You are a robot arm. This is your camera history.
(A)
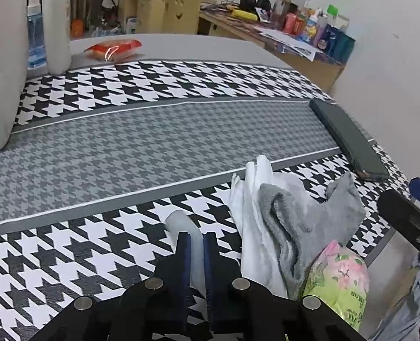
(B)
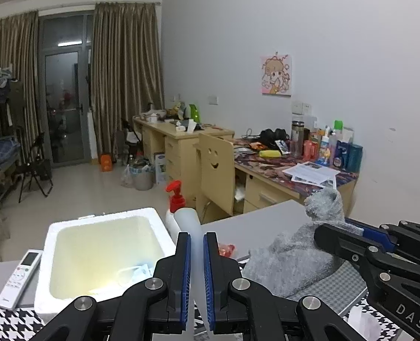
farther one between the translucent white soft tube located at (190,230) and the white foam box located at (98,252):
the white foam box
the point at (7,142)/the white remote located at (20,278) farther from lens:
the point at (7,142)
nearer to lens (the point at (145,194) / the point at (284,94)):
the point at (284,94)
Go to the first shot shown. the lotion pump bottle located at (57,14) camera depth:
184 mm
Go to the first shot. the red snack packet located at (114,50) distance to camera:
278 mm
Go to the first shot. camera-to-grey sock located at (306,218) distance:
151 mm
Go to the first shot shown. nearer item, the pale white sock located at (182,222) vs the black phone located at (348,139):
the pale white sock
